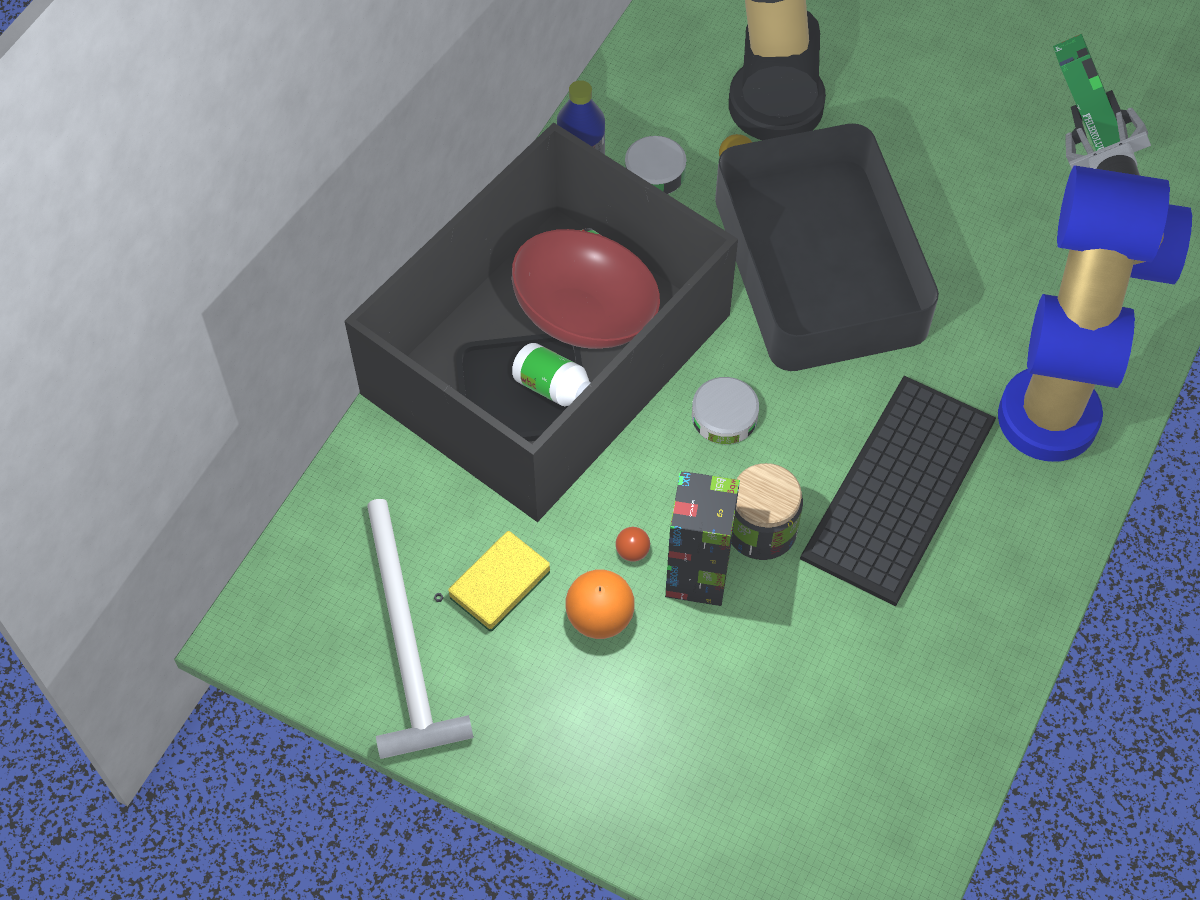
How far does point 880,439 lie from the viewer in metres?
2.306

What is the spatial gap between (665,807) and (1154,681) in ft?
4.624

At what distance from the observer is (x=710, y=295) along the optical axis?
7.583 feet

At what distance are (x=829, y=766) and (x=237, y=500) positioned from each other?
123.5 centimetres

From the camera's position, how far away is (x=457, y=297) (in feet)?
7.900

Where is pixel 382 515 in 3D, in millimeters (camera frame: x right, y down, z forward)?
(-269, 81, 2243)

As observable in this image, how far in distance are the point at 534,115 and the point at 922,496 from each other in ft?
4.880

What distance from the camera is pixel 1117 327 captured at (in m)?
2.132

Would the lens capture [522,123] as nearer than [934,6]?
No

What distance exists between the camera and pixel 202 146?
93.68 inches

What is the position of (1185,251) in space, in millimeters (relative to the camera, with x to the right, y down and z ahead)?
(708, -240, 2196)

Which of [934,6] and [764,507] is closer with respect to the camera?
[764,507]

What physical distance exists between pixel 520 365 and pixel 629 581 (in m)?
0.315

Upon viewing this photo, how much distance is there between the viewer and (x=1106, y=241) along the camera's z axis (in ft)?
6.803

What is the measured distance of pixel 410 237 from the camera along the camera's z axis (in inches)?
124.29

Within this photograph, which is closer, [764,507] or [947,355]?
[764,507]

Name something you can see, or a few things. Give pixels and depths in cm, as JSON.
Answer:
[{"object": "can", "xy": [725, 410], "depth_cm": 230.7}, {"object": "bowl", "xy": [584, 288], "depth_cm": 234.1}]

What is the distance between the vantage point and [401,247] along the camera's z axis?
3.139 meters
